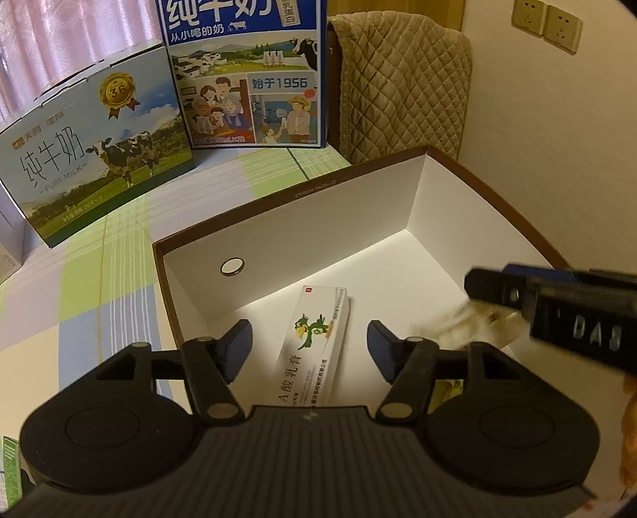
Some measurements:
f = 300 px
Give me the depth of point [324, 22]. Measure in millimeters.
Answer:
276 mm
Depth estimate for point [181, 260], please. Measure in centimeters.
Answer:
18.7 cm
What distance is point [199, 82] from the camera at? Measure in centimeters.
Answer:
34.2 cm
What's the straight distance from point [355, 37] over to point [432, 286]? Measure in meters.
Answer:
0.405 m
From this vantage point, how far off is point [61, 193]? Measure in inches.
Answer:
11.1 in
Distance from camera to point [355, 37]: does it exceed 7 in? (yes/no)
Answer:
yes
